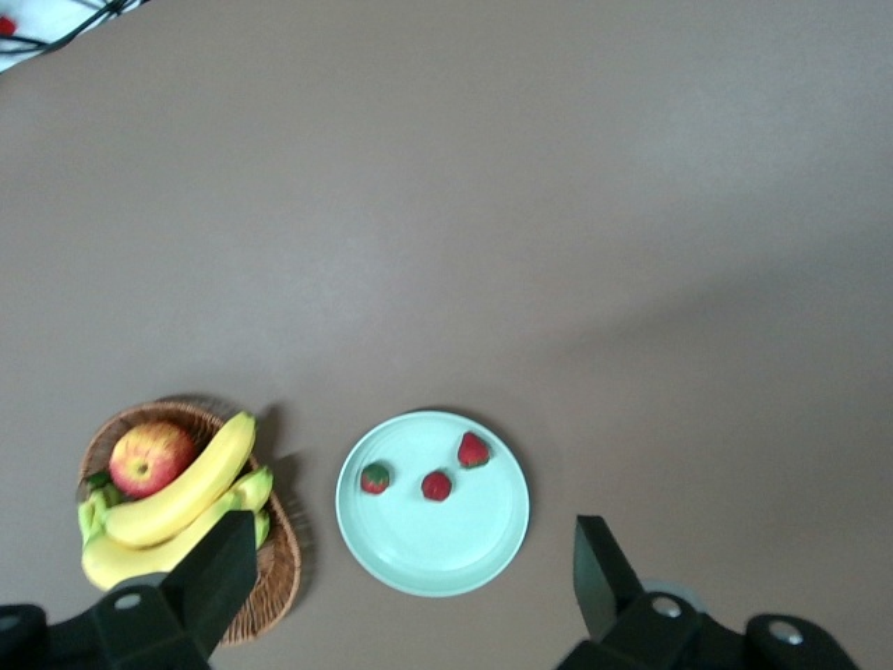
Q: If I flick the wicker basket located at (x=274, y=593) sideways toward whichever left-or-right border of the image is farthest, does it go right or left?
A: Right
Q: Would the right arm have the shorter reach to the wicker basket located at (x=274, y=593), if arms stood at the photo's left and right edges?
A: No
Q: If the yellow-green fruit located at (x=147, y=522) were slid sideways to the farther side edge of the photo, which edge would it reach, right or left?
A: Right
